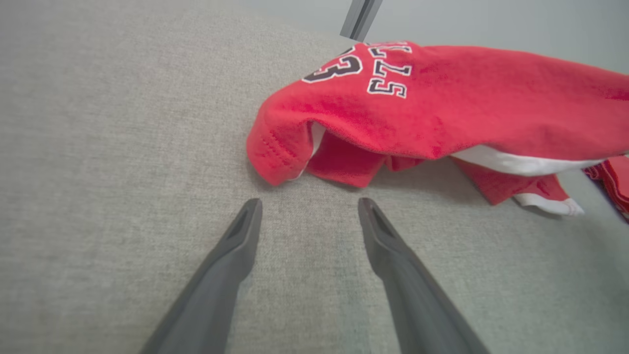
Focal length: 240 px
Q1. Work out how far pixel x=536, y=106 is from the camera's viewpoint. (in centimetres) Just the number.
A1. 12.8

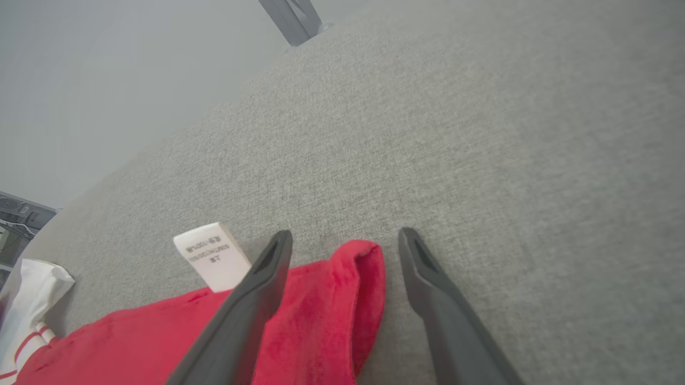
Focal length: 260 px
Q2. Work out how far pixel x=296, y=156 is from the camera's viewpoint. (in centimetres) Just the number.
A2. 15.6

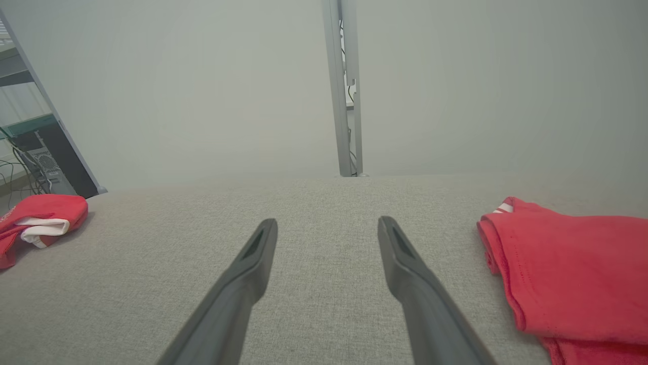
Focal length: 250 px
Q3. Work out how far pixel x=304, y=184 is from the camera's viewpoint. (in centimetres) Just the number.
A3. 44.8

